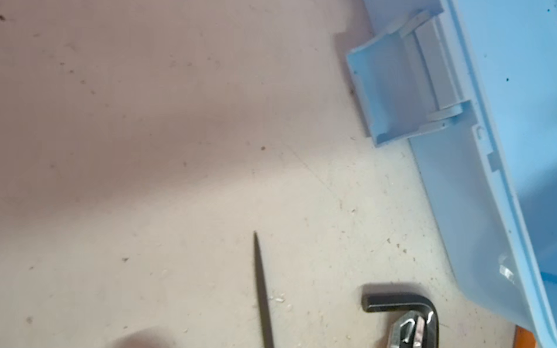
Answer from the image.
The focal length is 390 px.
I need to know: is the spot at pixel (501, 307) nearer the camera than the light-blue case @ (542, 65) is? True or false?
True.

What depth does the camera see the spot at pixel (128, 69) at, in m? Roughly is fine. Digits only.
0.19

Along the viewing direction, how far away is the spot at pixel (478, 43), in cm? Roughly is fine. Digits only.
22

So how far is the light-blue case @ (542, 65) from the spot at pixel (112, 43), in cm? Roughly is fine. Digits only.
24

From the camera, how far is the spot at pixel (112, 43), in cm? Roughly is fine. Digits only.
19

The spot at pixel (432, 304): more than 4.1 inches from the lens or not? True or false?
True.

